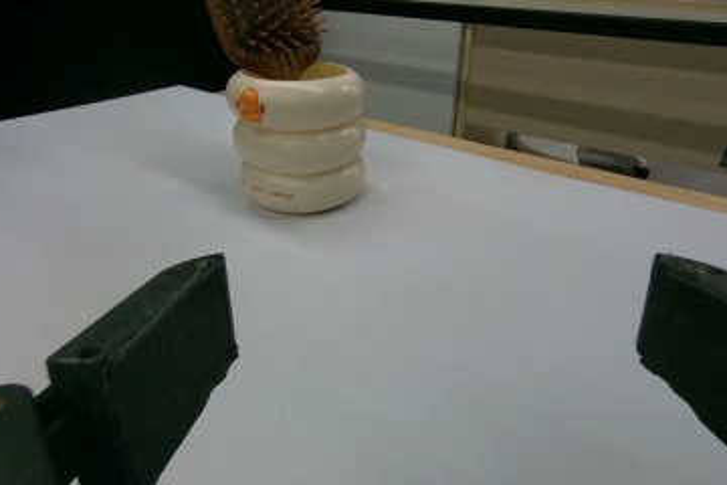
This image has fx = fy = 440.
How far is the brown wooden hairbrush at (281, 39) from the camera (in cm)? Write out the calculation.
Physical size ≈ 7.3 cm
Endpoints: (219, 39), (320, 39)
Size in the image = 320 - 219 = 101 px
Distance = focal length · physical size / size in the image = 440 · 7.3 / 101 = 31.8 cm
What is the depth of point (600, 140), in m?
1.38
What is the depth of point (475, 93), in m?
1.52
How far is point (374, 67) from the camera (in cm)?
165.4
